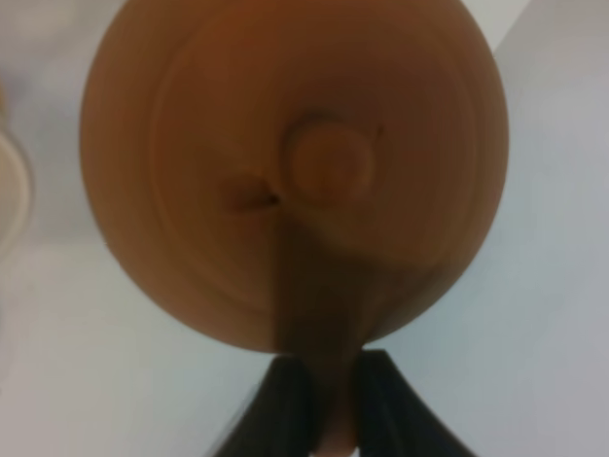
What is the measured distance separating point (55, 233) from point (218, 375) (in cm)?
18.2

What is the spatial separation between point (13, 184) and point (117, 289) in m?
0.121

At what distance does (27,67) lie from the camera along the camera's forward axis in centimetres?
18.1

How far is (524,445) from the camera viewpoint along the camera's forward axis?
42.2 centimetres

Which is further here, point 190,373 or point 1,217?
point 190,373

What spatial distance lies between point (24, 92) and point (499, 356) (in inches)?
13.05

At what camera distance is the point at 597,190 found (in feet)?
1.263

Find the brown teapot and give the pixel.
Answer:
(296, 160)

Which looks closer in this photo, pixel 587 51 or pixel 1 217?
pixel 1 217

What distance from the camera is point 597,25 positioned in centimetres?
36.8

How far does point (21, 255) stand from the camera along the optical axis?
22.1 cm

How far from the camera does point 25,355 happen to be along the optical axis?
0.833 ft

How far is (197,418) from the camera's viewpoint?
39.3 centimetres

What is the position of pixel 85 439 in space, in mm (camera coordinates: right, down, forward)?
(-118, 113, 323)

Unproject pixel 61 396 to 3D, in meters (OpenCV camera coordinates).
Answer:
(-0.116, 0.081, 0.288)

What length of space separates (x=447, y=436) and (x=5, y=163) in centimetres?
12.5

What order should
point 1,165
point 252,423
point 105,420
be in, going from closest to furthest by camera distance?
point 252,423 < point 1,165 < point 105,420

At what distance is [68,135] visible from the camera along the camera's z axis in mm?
205
